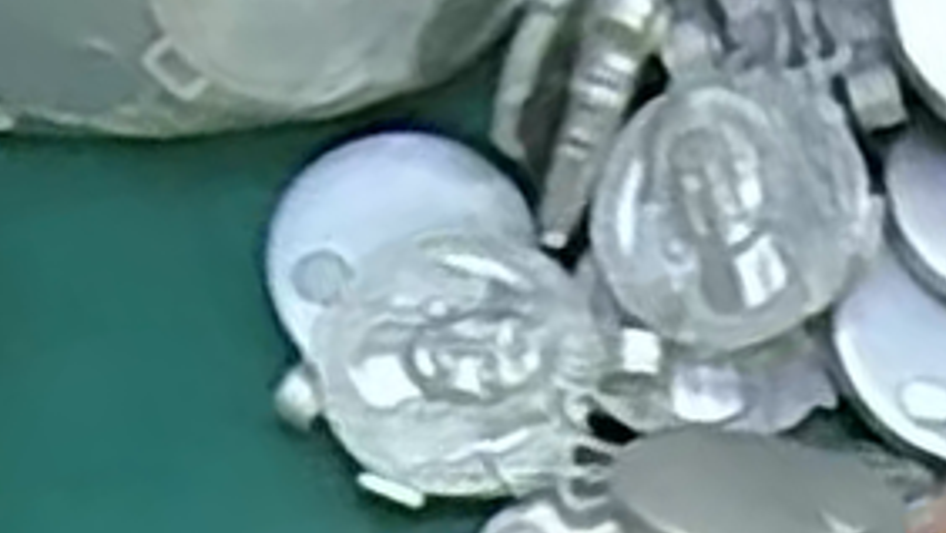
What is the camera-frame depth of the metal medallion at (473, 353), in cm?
31.9
